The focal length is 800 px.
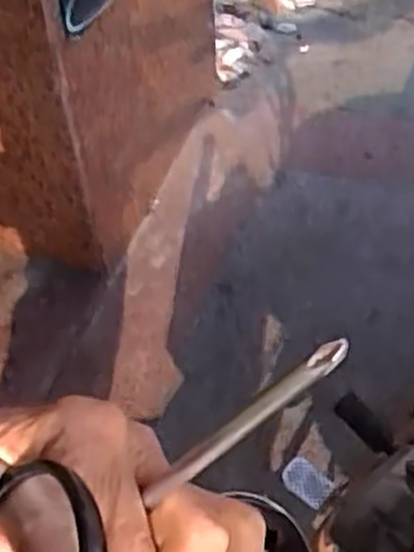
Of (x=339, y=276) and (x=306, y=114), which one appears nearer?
(x=339, y=276)

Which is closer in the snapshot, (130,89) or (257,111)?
(130,89)

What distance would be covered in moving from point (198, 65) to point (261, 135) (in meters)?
0.218

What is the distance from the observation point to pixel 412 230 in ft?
5.668

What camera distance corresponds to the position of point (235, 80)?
200.8 cm

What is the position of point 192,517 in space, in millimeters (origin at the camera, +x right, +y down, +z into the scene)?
(-4, 67, 221)

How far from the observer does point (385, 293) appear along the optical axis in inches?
65.95

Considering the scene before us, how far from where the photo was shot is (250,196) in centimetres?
178.6

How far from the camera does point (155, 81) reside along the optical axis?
1.614 m

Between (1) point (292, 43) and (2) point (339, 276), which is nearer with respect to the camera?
(2) point (339, 276)

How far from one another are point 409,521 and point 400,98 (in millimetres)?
1322

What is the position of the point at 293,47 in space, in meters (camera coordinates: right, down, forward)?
(0.233, -0.603, 2.125)

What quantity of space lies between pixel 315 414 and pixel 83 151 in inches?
24.42

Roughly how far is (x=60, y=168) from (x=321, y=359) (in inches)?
48.03

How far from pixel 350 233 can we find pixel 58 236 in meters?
0.641

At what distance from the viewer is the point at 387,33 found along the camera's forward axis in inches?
86.96

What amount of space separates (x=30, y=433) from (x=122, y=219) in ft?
4.574

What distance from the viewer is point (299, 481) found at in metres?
1.042

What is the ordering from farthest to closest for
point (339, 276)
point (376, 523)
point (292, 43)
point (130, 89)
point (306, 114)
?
point (292, 43) → point (306, 114) → point (339, 276) → point (130, 89) → point (376, 523)

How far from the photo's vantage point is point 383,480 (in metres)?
0.963

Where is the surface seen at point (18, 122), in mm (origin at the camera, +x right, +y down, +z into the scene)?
(-290, -239, 1293)

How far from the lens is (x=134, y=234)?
164.8 cm

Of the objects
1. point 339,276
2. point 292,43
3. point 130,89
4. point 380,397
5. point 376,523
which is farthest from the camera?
point 292,43
